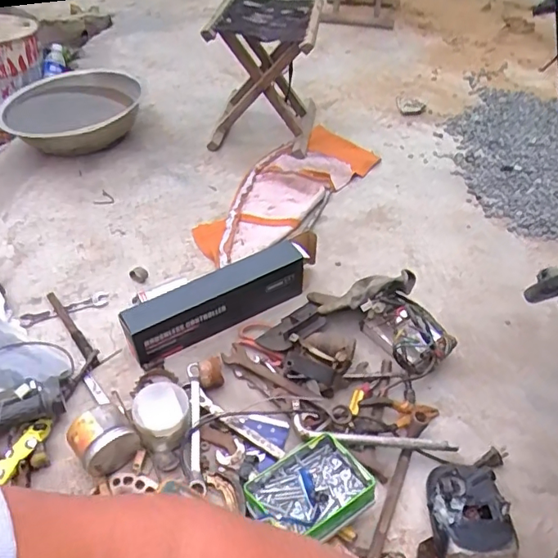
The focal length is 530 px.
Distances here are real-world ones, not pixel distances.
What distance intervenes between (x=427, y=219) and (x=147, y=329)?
0.671 meters

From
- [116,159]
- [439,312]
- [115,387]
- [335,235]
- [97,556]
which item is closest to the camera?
[97,556]

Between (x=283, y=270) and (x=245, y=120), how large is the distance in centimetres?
51.4

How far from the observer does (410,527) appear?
29.14 inches

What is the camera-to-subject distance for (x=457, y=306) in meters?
1.012

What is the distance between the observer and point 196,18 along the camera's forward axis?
5.007 ft

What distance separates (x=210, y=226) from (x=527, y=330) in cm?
66.4

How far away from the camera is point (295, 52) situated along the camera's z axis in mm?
1107

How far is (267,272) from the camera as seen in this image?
3.087ft

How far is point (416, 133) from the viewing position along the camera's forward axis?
138.2 centimetres

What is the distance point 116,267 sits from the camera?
1.059 meters

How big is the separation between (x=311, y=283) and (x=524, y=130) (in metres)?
0.793

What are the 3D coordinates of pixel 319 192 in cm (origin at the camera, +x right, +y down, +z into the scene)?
(9.2, -19.6, 119.1)

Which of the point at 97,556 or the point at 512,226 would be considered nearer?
the point at 97,556

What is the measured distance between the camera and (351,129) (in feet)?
4.625

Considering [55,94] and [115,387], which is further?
[55,94]

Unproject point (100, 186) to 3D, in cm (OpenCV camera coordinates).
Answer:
(-42.1, -21.8, 123.7)

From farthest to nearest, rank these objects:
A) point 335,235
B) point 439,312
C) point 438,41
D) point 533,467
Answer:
point 438,41
point 335,235
point 439,312
point 533,467

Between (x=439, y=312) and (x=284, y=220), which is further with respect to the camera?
(x=284, y=220)

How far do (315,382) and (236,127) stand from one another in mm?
717

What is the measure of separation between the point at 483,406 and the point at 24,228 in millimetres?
949

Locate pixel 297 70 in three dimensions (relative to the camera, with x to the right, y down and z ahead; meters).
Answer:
(0.055, -0.627, 1.581)

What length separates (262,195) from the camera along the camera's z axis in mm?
1187
